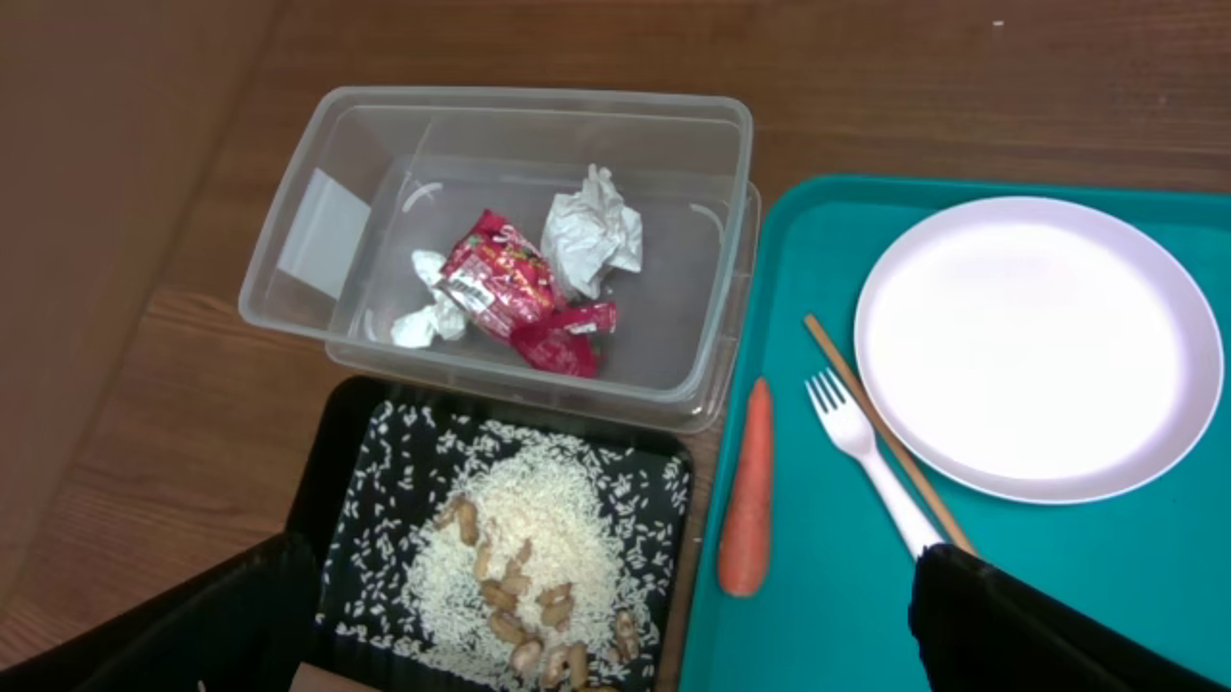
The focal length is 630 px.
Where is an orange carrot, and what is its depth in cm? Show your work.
Pixel: (751, 508)
Edges: (738, 594), (768, 387)
Size in the image = √((768 − 738)² + (594 − 387)²) = 209 px
True size ≈ 12.6 cm
Distance from the camera = focal length × true size ÷ size in the image = 630 × 12.6 ÷ 209 = 38.0 cm
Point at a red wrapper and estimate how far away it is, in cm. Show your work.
Pixel: (497, 281)
Edges: (456, 245), (596, 355)
Size in the image = √((596 − 456)² + (355 − 245)²) = 178 px
True size ≈ 12.2 cm
Distance from the camera = focal length × true size ÷ size in the image = 630 × 12.2 ÷ 178 = 43.2 cm
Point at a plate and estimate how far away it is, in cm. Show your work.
Pixel: (1041, 343)
Edges: (1038, 198), (1038, 502)
Size in the image = 502 − 198 = 304 px
True size ≈ 18.3 cm
Distance from the camera = focal length × true size ÷ size in the image = 630 × 18.3 ÷ 304 = 37.9 cm
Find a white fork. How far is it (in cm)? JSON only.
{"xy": [843, 421], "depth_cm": 38.2}
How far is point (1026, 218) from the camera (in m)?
0.39
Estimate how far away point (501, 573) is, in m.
0.41
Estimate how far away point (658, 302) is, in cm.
44.6
